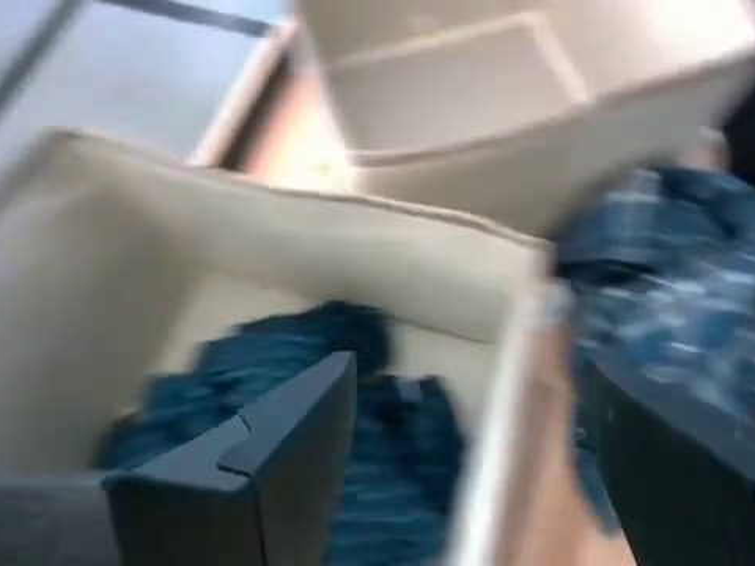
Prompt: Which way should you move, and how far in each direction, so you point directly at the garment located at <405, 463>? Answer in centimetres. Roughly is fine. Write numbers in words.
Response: Left: two centimetres, down: eighteen centimetres

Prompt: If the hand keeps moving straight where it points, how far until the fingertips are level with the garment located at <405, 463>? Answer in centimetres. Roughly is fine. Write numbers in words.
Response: Twenty centimetres

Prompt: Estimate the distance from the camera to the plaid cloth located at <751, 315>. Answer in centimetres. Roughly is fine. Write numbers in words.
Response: Thirty-four centimetres

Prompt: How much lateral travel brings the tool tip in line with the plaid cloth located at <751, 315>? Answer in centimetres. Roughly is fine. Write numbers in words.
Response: Right: twenty-one centimetres

